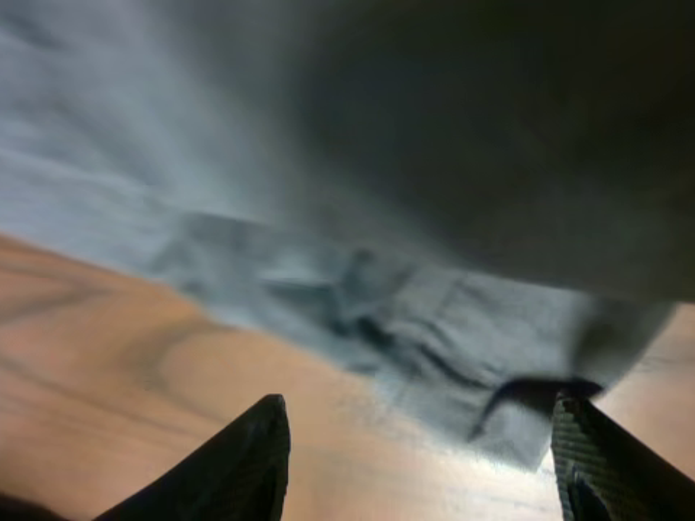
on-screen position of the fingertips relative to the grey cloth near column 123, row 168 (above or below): below
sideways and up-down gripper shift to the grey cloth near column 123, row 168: 8.4cm left, 3.9cm up
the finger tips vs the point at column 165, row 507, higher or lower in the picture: higher
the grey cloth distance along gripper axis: 5.9cm
